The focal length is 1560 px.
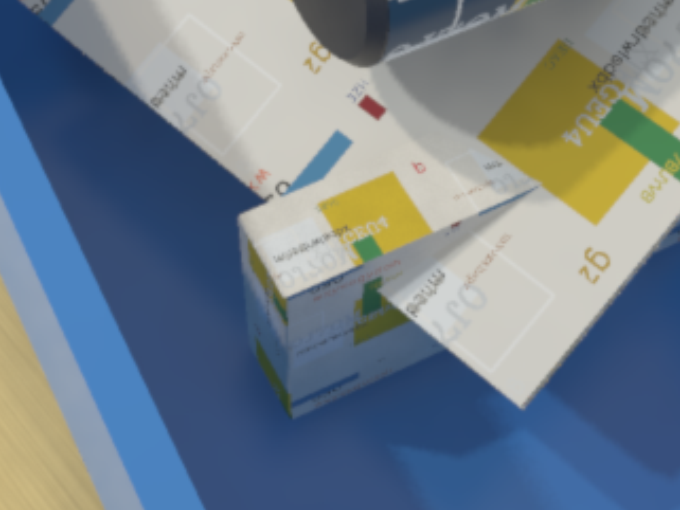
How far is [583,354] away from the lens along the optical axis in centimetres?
57.7

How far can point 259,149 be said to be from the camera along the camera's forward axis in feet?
1.718

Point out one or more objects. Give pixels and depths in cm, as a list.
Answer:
- book (509, 89): 51.1 cm

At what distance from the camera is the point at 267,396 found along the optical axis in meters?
0.561

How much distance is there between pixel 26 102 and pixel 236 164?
0.122 meters

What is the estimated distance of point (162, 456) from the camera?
0.377 m

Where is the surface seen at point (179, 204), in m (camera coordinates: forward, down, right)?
(0.590, -0.019, -0.061)

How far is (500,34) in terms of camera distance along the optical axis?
1.690 feet

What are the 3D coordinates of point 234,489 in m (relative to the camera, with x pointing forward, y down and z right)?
(0.547, 0.082, -0.037)

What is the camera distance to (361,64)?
459 mm

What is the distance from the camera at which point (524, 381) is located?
49.1 cm

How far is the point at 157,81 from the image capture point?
536 mm
